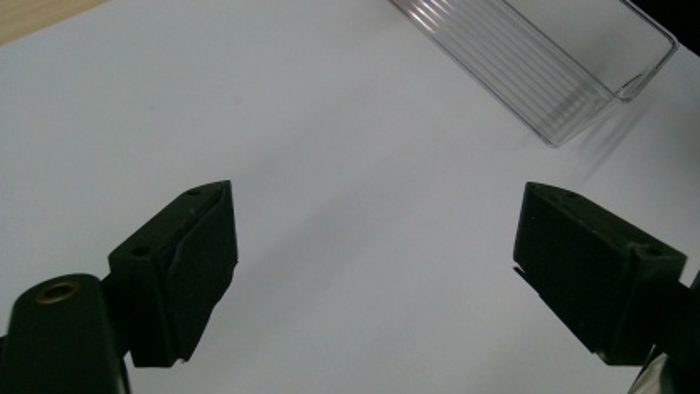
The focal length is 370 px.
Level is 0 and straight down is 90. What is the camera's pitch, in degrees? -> 67
